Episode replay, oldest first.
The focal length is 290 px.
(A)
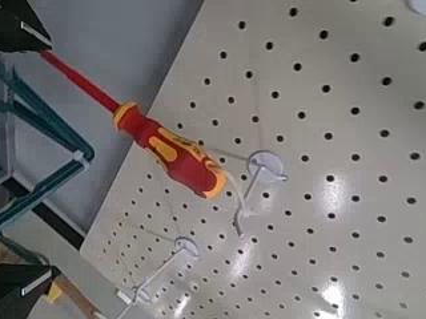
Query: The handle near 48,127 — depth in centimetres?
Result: around 26.9 cm
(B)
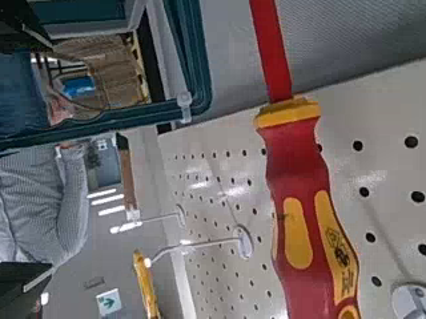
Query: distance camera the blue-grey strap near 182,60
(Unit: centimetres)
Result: around 17.2 cm
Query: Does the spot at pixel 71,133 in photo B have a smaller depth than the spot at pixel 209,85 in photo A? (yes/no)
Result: yes
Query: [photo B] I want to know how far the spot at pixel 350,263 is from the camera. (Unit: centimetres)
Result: around 10.9 cm
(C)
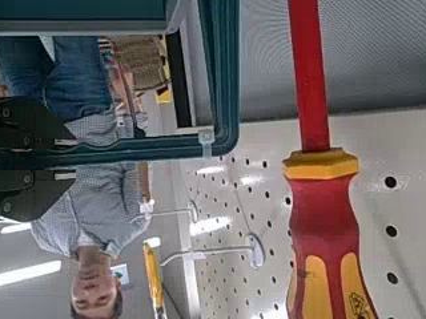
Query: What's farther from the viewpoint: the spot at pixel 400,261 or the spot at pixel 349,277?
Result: the spot at pixel 400,261
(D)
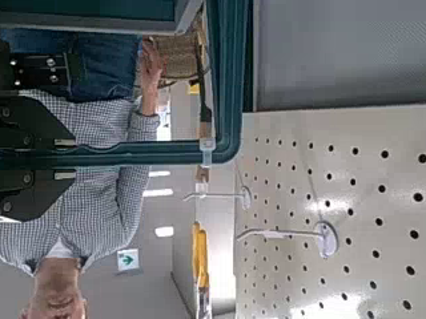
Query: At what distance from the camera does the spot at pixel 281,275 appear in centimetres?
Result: around 39.0 cm
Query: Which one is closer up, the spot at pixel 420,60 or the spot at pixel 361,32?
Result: the spot at pixel 420,60
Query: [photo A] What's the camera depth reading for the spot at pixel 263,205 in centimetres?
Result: around 31.1 cm
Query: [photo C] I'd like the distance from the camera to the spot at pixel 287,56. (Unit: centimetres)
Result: around 27.0 cm
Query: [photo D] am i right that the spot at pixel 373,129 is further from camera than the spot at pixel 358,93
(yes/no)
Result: no
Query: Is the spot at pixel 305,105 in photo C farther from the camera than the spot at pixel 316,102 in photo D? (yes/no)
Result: no
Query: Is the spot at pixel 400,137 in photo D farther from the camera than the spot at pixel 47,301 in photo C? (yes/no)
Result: no
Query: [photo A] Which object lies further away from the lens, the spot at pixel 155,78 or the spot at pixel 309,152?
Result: the spot at pixel 155,78
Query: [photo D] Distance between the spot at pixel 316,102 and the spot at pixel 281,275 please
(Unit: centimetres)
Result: around 22.9 cm
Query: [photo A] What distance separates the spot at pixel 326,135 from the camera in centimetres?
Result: around 25.7 cm
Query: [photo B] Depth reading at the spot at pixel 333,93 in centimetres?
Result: around 18.9 cm
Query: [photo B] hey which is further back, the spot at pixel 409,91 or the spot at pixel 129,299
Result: the spot at pixel 129,299
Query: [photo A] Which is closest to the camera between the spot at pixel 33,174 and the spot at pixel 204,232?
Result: the spot at pixel 204,232
